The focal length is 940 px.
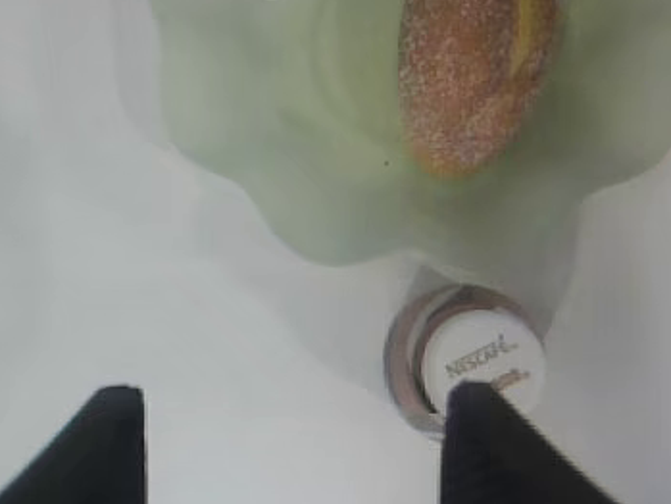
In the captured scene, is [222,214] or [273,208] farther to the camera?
[222,214]

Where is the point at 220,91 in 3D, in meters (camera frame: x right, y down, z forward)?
(-0.049, -0.068, 0.394)

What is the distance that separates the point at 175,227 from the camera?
42.6 centimetres

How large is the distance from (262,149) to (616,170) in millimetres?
140

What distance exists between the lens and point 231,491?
1.356 feet

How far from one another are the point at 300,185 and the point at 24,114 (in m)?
0.144

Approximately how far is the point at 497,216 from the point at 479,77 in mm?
58

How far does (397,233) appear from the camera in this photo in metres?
0.381

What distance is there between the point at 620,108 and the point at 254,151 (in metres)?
0.147

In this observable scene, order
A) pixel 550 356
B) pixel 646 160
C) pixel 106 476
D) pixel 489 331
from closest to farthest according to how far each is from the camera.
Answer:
pixel 106 476 → pixel 489 331 → pixel 646 160 → pixel 550 356

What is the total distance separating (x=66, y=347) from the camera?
424mm

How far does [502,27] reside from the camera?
1.190 ft

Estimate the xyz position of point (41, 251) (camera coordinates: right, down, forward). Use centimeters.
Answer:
(-13.5, 0.0, 42.9)

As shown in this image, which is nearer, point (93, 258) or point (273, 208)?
point (273, 208)

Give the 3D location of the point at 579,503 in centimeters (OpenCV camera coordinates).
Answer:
(2.3, 2.3, 9.1)

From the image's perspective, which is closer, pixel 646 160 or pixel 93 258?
pixel 646 160

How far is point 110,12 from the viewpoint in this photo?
1.435 feet

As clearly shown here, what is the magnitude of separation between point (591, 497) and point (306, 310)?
327mm

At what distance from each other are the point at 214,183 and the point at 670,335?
0.675 ft

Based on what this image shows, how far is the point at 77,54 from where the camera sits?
1.432 feet

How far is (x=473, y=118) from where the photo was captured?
0.373 meters

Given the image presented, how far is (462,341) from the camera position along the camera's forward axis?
252 millimetres

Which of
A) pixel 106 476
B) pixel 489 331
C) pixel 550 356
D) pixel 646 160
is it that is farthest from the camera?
pixel 550 356
